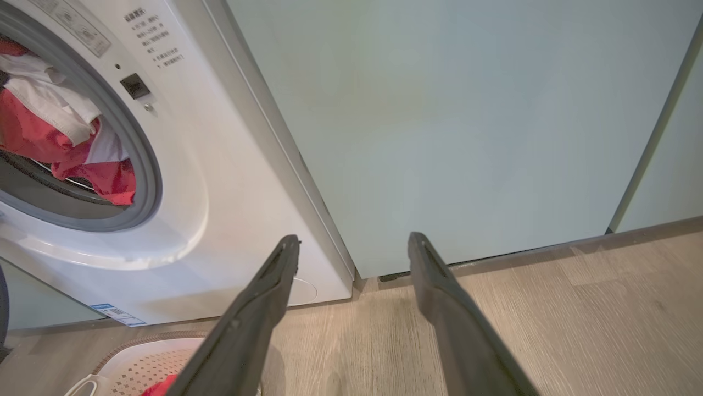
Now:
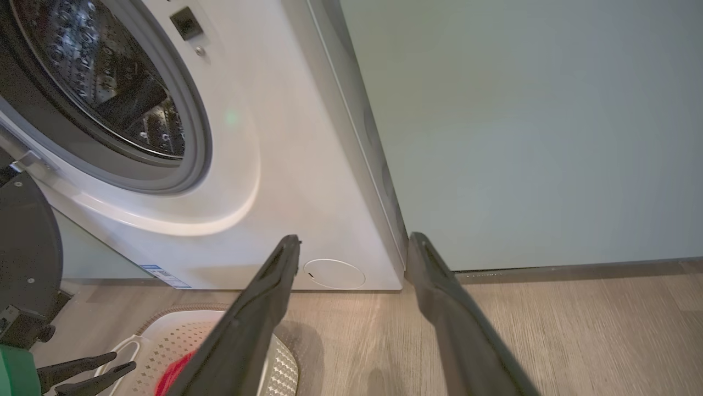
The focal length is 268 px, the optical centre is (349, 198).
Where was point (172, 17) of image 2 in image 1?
[122, 81]
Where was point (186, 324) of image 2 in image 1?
[145, 357]
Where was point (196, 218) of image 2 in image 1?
[149, 251]
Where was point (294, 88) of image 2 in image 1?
[233, 135]
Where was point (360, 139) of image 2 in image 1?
[294, 171]
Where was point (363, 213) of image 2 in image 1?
[305, 231]
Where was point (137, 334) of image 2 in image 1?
[93, 373]
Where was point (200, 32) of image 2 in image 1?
[147, 92]
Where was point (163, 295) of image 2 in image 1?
[116, 336]
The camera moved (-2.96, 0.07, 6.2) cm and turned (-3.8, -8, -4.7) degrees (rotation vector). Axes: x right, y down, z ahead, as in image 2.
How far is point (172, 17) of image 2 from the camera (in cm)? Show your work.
Match in image 1: (122, 81)
Lens distortion: too large to triangulate
Estimated depth: about 22.2 cm
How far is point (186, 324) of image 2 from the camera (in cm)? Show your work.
Match in image 1: (145, 357)
Lens distortion: too large to triangulate
Estimated depth: about 48.1 cm
